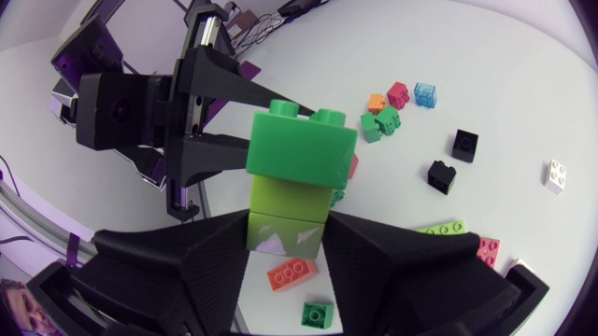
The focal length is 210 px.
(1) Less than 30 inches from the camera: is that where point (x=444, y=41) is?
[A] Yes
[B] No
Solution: [A]
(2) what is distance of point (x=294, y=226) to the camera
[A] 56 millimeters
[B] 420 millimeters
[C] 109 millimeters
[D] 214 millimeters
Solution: [C]
